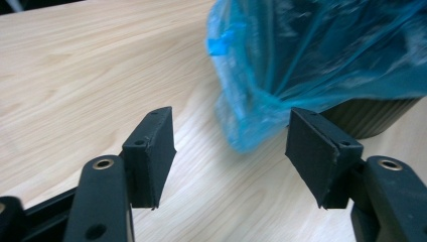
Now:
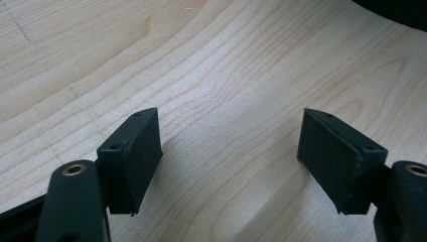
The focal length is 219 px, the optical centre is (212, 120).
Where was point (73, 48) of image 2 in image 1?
[51, 158]
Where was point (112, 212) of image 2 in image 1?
on the gripper
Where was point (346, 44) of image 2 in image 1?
[256, 146]
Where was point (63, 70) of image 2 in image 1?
[41, 177]
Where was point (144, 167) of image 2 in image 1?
on the gripper
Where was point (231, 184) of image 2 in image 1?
out of view
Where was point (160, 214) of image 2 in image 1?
out of view
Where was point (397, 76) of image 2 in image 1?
[288, 168]
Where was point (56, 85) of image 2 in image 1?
[34, 191]
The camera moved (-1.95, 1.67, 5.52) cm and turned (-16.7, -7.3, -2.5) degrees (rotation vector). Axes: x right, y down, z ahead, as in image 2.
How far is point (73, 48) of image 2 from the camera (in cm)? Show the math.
In image 1: (51, 158)
Lens distortion: small
Without the rotation = (51, 158) rotated by (16.7, 7.3, 2.5) degrees = (91, 87)
Disparity in y = 87 - 48 = 39 px
Pixels from centre = 87 - 120 = -33 px
Depth = (focal length · move down - pixels from centre · move ahead) / disparity = (219 · 1.67 - (-33) · 5.52) / 39 = (365.73 - (-182.16)) / 39 = 547.89 / 39 = 14.0 cm
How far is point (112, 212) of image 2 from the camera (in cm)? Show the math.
In image 1: it moves with the camera, so can't triangulate
Estimated depth ≈ 7.1 cm
